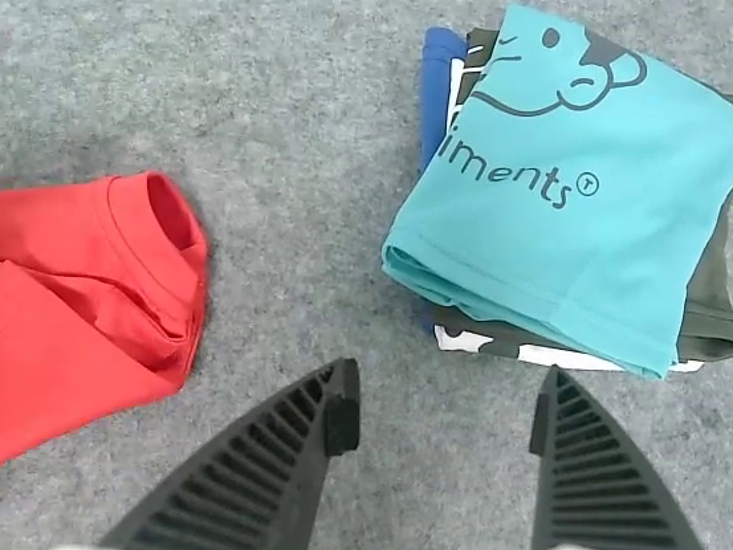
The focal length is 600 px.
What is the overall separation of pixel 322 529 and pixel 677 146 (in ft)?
0.835

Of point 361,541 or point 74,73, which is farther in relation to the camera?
point 74,73

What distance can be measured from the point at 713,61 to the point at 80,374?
16.85 inches

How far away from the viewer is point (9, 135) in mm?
315

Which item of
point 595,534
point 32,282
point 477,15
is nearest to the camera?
point 595,534

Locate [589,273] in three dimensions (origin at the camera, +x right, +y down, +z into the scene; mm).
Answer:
(102, -1, 270)

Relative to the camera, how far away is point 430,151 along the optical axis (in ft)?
1.067

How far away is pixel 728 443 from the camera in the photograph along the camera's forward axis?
0.324 meters

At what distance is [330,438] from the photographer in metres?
0.117

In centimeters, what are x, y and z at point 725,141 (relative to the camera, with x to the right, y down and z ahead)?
(18.0, -6.7, 29.2)

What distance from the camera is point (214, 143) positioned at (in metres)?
0.328

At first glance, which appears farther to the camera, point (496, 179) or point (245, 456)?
point (496, 179)

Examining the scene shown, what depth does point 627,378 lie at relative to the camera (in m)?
0.325

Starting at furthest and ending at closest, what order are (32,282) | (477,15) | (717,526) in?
1. (477,15)
2. (717,526)
3. (32,282)

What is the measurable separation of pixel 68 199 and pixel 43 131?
57mm

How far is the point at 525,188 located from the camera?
0.933ft

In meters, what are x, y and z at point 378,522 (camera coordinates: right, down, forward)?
(0.006, 0.119, 0.287)

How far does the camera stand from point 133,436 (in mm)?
283

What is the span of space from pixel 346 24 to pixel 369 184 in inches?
4.11

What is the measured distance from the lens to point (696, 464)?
12.50 inches

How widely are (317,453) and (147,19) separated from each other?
0.313 meters

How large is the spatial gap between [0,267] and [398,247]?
175 mm

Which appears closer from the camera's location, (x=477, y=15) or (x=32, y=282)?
(x=32, y=282)
